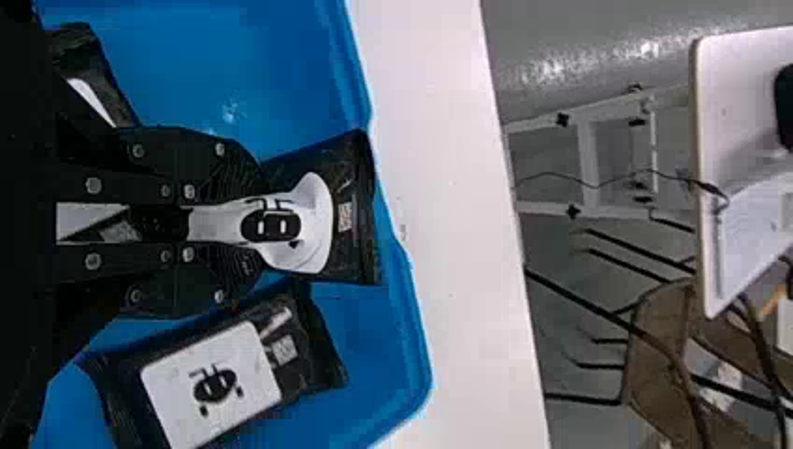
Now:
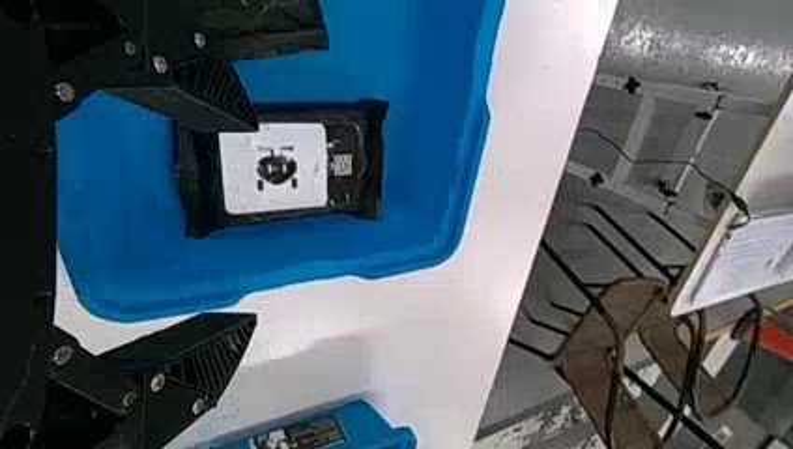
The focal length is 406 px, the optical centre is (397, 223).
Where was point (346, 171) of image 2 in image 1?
[290, 353]
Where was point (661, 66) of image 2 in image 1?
[582, 90]
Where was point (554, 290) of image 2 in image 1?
[589, 326]
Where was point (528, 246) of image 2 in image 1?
[520, 327]
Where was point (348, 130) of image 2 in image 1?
[278, 314]
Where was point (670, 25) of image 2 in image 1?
[573, 53]
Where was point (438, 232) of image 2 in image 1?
[407, 376]
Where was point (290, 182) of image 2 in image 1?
[235, 392]
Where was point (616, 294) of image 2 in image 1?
[650, 309]
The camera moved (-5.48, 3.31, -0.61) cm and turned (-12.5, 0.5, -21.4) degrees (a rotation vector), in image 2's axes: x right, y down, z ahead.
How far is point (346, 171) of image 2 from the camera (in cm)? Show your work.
In image 1: (290, 353)
Lens distortion: small
With the camera's turn undone = (290, 353) rotated by (12.5, -0.5, 21.4) degrees = (267, 216)
Parallax in x = 267 - 346 = -79 px
Pixels from centre = 267 - 397 = -130 px
Depth = (focal length * move right - pixels from centre * move ahead) / parallax = (406 * (-5.48) - (-130) * (-0.61)) / (-79) = (-2224.88 - 79.3) / (-79) = -2304.18 / (-79) = 29.2 cm
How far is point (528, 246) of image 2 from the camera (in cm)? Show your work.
In image 1: (520, 327)
Lens distortion: small
With the camera's turn undone = (520, 327) rotated by (12.5, -0.5, 21.4) degrees = (483, 273)
Parallax in x = 483 - 528 = -45 px
Pixels from centre = 483 - 397 = 86 px
Depth = (focal length * move right - pixels from centre * move ahead) / parallax = (406 * (-5.48) - 86 * (-0.61)) / (-45) = (-2224.88 - (-52.46)) / (-45) = -2172.42 / (-45) = 48.3 cm
